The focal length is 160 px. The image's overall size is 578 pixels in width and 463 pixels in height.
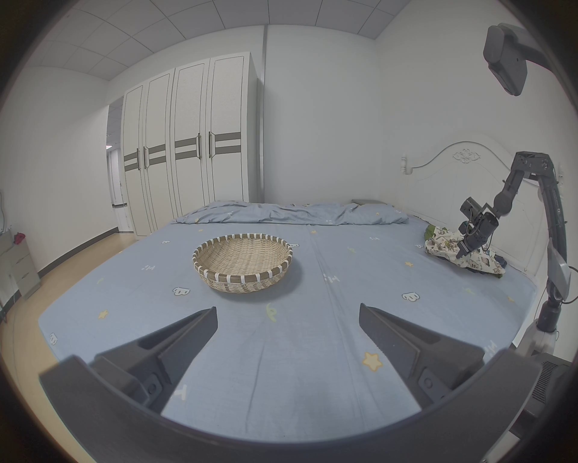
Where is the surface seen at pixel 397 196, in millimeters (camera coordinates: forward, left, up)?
(1473, -1184, 380)

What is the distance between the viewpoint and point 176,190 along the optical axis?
52.49 inches

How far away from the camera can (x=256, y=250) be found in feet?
1.779

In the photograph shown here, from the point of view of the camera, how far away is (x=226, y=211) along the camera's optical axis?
3.153ft

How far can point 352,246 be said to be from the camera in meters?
0.628

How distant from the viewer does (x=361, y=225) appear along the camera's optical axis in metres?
0.907

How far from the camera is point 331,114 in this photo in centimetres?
157.4

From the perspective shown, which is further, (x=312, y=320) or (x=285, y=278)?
(x=285, y=278)

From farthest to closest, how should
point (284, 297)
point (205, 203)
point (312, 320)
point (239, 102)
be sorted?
point (205, 203) → point (239, 102) → point (284, 297) → point (312, 320)

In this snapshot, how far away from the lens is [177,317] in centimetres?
27.0

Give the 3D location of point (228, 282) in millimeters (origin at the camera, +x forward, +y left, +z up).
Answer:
(299, 123, -104)

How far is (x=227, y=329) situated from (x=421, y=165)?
1700mm

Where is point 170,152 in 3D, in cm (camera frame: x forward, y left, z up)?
(119.7, 114.5, 77.8)

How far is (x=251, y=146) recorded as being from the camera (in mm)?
1403

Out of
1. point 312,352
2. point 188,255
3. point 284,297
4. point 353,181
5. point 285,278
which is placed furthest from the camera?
point 353,181

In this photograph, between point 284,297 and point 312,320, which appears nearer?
point 312,320

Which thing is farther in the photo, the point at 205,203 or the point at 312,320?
the point at 205,203

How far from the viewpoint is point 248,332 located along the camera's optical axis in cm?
26.3

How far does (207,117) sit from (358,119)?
1.716m

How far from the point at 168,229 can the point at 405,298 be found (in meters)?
1.147

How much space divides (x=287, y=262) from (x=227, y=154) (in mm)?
1288

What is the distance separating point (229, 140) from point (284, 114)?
0.830m

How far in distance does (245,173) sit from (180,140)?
0.738m
